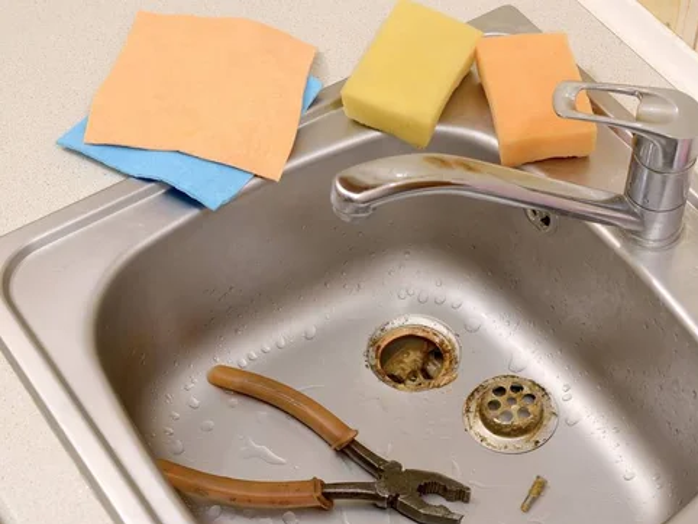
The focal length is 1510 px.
Prompt: Quick one: depth of the orange sponge seen at x=532, y=97? I need it in centimetres.
Response: Approximately 102.5 centimetres.

Prompt: Find the depth of the drain flange ring seen at x=414, y=353. I need it in centimetres.
Response: About 112.0 centimetres from the camera.

Prompt: What distance is the orange cloth seen at x=206, y=90 from the camera at? I need it in centimetres.
Response: Estimated at 105.4 centimetres.

Prompt: How far does the spot at pixel x=488, y=448 lie from the point of view of this shot? I need it in centimetres.
Response: I'd say 105.2 centimetres.

Prompt: Give me the range from the camera to the metal drain strainer seen at x=510, y=414. I need it in centimetres.
Response: Depth: 106.3 centimetres.

Prompt: What's the distance to the blue cloth seen at x=177, y=162 from the camera position? I need it in centimetres.
Response: The depth is 102.2 centimetres.

